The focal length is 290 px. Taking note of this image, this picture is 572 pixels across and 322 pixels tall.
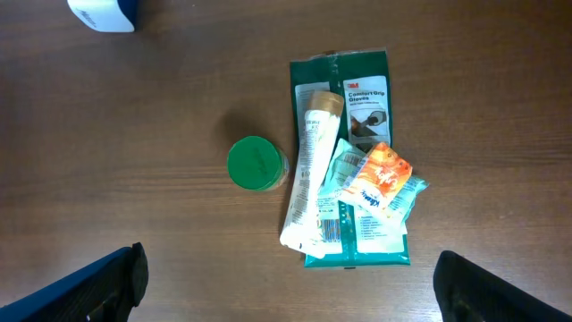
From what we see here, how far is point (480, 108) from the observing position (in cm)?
39.8

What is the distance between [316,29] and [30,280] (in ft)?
2.055

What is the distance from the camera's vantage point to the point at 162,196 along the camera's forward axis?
0.461 meters

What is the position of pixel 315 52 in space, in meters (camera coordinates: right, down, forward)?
(0.049, -0.166, 0.447)

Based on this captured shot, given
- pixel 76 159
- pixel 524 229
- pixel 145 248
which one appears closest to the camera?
pixel 524 229

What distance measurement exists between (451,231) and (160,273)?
16.85 inches

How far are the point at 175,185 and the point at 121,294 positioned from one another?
0.393 m

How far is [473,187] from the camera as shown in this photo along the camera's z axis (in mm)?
388

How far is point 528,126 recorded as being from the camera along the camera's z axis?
38.5 centimetres

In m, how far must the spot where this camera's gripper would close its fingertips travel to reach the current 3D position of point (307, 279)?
0.343

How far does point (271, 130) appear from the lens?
0.443 meters

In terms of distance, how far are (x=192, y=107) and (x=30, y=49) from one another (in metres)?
0.353

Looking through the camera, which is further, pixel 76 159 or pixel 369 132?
pixel 76 159

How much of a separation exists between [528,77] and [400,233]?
0.277 m

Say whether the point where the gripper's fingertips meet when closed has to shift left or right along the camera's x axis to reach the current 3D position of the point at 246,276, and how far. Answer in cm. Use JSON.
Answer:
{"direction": "left", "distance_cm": 5.4}

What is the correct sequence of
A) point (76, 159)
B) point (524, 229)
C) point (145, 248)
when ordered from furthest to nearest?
point (76, 159), point (145, 248), point (524, 229)

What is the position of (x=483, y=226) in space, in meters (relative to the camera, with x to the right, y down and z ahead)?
(0.264, 0.088, 0.380)

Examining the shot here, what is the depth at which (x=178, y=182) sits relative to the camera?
0.459m

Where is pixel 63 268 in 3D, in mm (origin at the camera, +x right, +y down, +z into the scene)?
(-366, 180, 476)

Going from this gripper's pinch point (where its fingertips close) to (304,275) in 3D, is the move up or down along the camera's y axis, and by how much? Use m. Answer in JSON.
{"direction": "down", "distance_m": 0.129}

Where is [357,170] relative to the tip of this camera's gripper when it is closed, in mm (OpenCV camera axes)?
(90, -22, 254)

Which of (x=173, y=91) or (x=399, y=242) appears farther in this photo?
(x=173, y=91)

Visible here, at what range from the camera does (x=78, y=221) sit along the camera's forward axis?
0.481 m

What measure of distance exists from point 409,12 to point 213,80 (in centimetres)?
31.9

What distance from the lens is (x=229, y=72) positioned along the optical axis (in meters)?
0.466

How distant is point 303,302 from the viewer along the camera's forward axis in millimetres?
407
